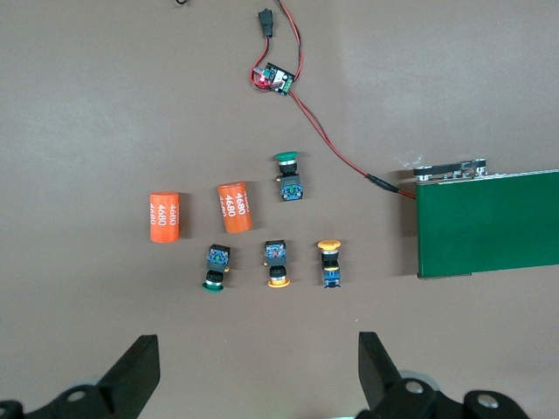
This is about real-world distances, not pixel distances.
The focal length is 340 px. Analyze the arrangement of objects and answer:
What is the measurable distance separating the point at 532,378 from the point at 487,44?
2.020 ft

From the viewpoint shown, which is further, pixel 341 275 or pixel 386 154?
pixel 341 275

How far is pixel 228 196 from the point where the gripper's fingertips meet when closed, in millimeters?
400

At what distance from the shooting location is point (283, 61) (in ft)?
1.78

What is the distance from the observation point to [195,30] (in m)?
0.54

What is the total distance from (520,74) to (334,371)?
609 millimetres

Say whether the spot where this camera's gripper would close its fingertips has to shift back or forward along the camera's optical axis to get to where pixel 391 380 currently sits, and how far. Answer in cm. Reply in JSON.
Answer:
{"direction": "back", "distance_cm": 5.0}

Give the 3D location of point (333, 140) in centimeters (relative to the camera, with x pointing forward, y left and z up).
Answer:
(56.6, -8.5, 12.1)

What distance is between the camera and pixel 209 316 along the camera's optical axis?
633mm

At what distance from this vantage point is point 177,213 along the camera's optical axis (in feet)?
1.88

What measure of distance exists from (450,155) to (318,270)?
0.980ft

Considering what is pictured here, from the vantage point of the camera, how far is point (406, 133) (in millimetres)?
561

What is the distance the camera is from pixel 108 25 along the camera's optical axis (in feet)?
1.75

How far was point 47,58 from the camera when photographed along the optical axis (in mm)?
546

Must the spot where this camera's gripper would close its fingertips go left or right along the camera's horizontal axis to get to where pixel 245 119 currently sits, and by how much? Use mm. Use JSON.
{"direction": "left", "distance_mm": 50}

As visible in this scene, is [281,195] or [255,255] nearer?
[281,195]

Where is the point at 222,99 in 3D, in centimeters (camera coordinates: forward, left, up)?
(55.6, 9.9, 18.7)

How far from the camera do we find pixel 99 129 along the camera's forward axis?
0.57 meters

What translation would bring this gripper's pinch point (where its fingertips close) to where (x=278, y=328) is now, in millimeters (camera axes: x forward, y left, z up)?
(471, -3, -155)

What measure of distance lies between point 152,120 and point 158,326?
14.81 inches

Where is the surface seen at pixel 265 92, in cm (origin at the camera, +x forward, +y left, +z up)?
(55.2, 2.8, 19.8)

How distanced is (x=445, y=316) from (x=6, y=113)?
84.9 cm

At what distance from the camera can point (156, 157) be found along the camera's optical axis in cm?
57.7

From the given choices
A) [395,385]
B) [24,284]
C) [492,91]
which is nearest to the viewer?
[395,385]

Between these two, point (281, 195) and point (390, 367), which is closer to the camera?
point (390, 367)

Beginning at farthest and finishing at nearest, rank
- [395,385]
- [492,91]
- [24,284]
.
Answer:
[24,284]
[492,91]
[395,385]

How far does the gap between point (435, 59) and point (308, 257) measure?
38.7cm
